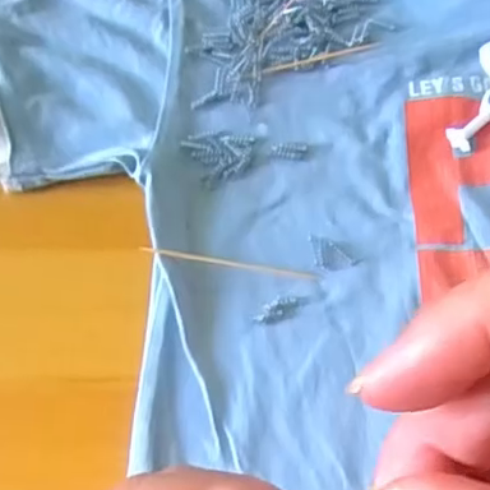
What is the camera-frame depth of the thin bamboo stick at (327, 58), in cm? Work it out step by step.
Opposite edges: (263, 73), (378, 45)
Real size across the view: about 4.8 cm
Size in pixels = sqrt((378 - 263)^2 + (73 - 45)^2) = 118 px
Focal length: about 730 px
Distance = focal length * real size / size in pixels = 730 * 4.8 / 118 = 29.7 cm
